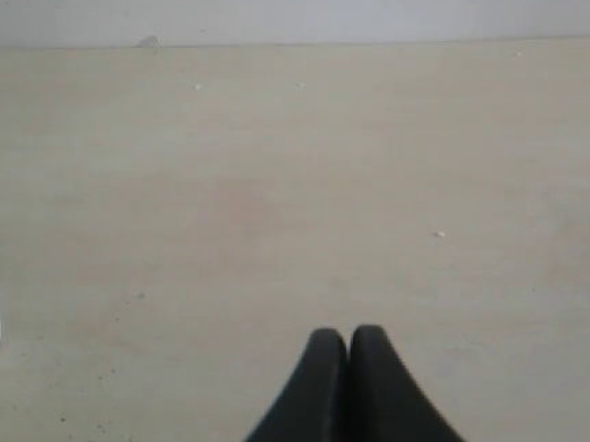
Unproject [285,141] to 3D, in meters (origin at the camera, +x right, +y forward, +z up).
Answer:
(-0.007, 0.514, 0.061)

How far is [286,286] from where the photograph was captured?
0.38m

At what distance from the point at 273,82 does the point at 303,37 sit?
9.1 cm

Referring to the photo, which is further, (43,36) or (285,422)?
(43,36)

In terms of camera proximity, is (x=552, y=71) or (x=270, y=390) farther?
(x=552, y=71)

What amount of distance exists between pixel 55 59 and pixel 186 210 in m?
0.30

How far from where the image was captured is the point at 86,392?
336 millimetres

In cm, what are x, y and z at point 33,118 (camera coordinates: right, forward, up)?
(-21.1, 56.8, 8.4)

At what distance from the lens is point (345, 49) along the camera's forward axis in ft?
2.11

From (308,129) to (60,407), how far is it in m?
0.28

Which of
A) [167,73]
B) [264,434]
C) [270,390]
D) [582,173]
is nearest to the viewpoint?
[264,434]

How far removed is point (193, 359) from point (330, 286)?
85 millimetres

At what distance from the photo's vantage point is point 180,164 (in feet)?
1.63

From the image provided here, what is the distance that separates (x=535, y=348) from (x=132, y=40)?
1.675ft

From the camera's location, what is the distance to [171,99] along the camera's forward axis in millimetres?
582

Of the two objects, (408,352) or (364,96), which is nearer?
(408,352)

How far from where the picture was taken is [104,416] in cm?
32.3

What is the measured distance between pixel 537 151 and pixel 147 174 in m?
0.28

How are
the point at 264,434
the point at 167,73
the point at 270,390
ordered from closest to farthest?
1. the point at 264,434
2. the point at 270,390
3. the point at 167,73

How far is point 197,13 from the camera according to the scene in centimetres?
65.6

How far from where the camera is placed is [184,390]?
0.33m

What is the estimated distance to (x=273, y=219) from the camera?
435mm

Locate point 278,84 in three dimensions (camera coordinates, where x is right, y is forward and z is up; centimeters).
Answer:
(-1.4, 59.3, 12.1)
